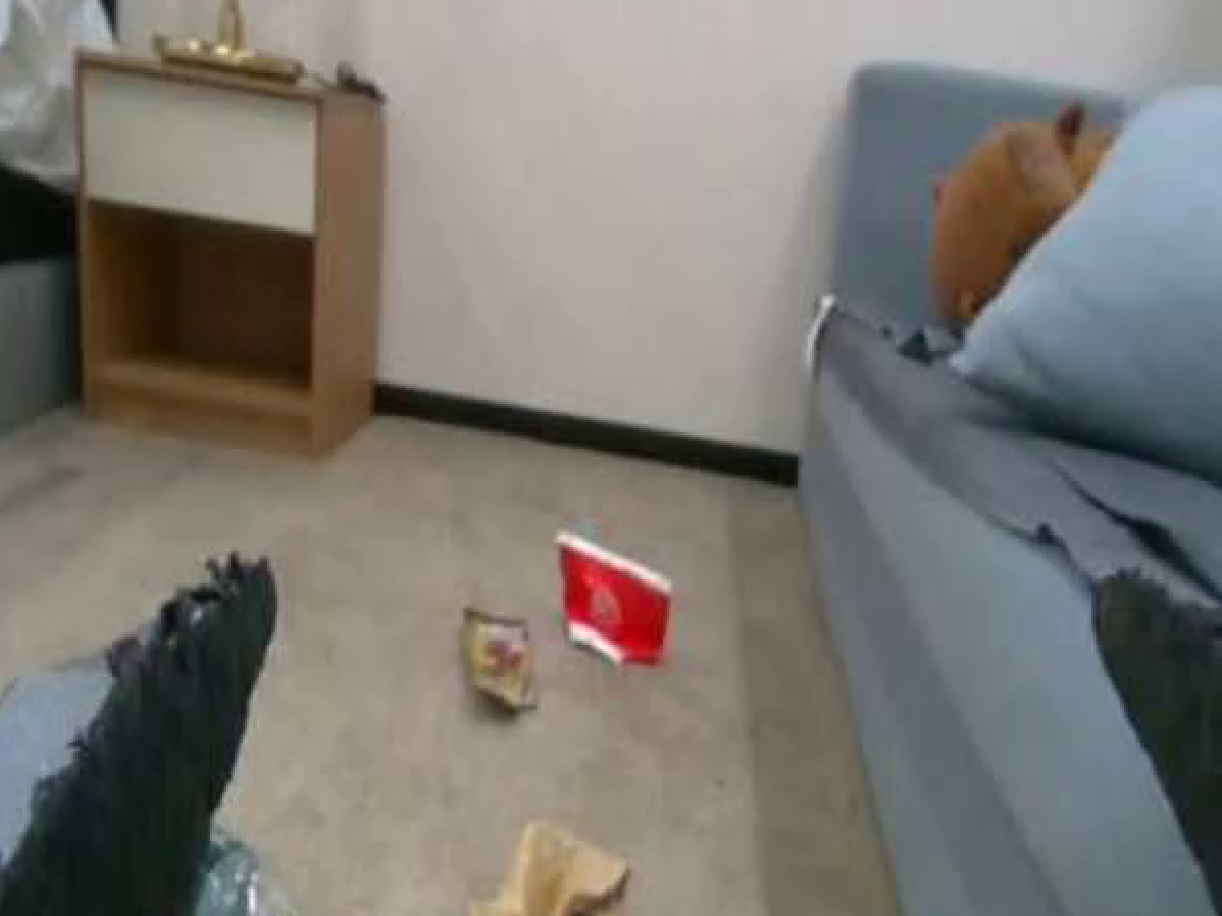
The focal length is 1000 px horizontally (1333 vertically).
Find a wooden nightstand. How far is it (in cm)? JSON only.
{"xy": [231, 190], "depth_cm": 154.1}
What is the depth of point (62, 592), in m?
1.12
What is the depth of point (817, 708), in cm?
114.4
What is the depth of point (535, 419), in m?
1.92
